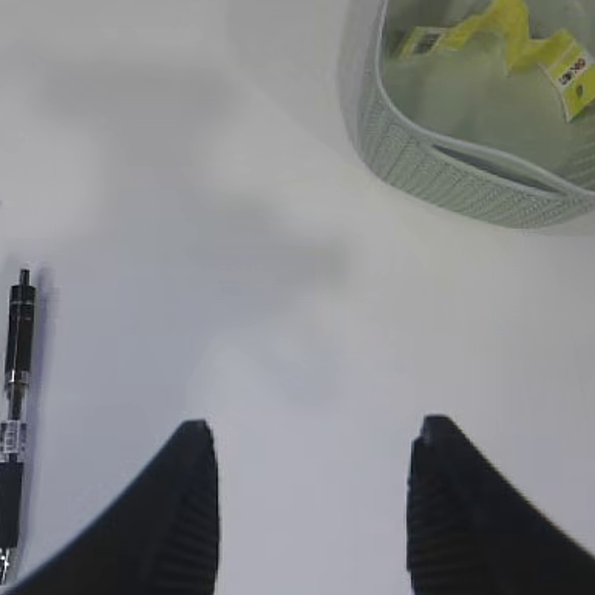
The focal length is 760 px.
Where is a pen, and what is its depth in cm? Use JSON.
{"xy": [22, 294], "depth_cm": 37.3}
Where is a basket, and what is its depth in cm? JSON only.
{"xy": [489, 155], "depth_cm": 34.1}
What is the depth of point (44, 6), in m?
0.432
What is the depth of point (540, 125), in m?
0.460
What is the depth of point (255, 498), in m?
0.378
